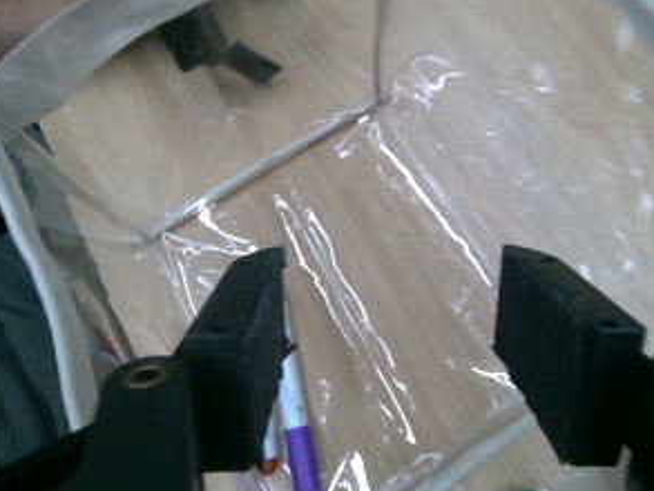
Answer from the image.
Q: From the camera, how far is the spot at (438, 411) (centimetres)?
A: 30 cm
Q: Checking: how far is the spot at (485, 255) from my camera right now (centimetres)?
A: 32 cm
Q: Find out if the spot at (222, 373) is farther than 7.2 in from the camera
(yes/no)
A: No
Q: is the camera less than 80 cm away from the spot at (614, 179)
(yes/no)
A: Yes
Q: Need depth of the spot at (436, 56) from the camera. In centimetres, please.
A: 37 cm
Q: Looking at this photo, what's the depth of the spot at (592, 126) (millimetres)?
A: 342 mm
